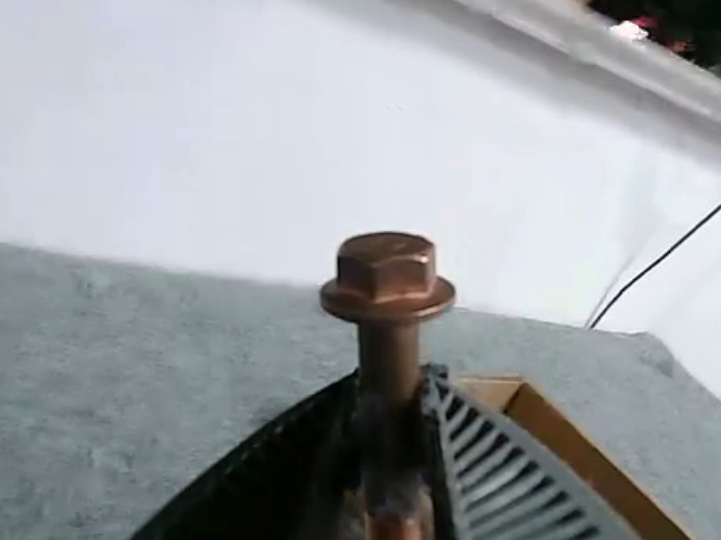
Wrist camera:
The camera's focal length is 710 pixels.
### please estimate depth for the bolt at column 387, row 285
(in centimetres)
It's about 10.7 centimetres away.

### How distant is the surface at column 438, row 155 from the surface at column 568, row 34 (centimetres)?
I'd say 13.0 centimetres.

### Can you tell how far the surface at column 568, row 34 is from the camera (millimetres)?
Somewhere near 532 millimetres.

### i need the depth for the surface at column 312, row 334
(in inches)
It's roughly 19.4 inches from the lens.

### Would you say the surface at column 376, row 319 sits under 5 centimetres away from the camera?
No

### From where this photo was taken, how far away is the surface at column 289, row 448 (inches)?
Close to 4.4 inches.

